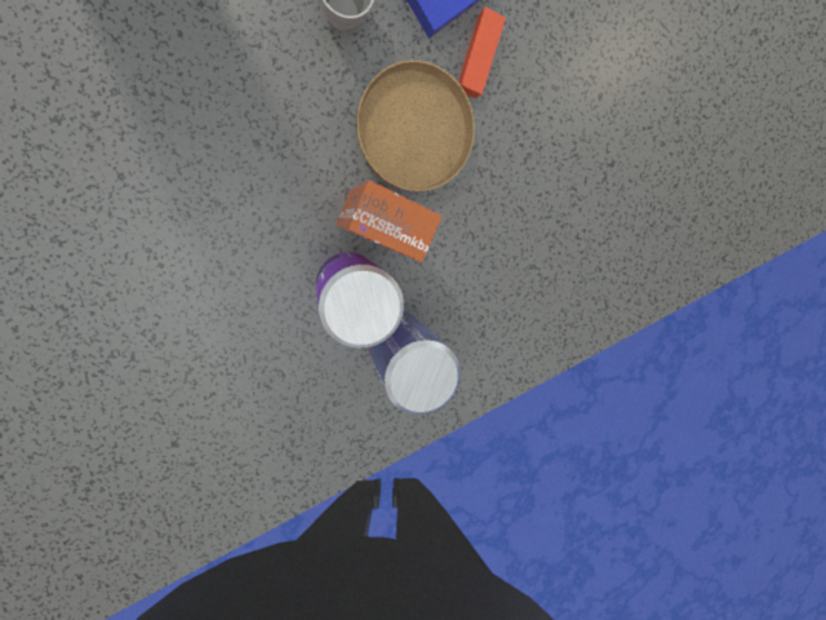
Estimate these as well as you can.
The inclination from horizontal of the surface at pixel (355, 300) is 0°.
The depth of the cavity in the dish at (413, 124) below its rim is 17mm.
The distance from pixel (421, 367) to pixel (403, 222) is 119mm.
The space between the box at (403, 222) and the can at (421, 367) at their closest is 66mm.
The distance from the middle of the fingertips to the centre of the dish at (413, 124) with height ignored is 200mm.
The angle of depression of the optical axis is 71°.
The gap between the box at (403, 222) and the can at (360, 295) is 17mm.
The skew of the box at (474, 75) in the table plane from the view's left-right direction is 72°.
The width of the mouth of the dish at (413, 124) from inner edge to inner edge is 114mm.
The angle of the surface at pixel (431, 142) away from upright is 90°.
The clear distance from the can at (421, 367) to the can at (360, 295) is 15mm.
